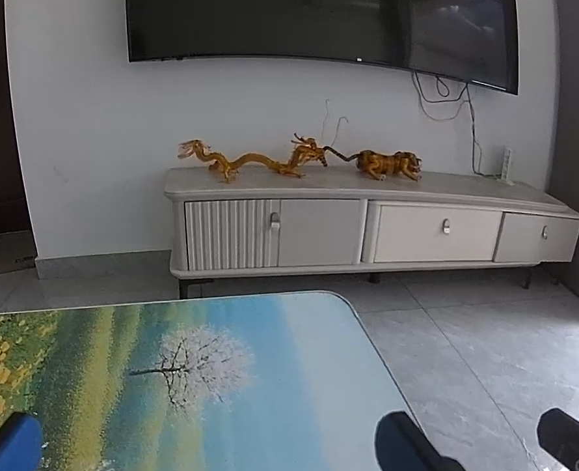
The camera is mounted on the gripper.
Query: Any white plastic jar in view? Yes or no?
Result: No
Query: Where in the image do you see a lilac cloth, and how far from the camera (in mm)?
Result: No lilac cloth in view
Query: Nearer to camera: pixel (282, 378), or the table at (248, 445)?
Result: table at (248, 445)
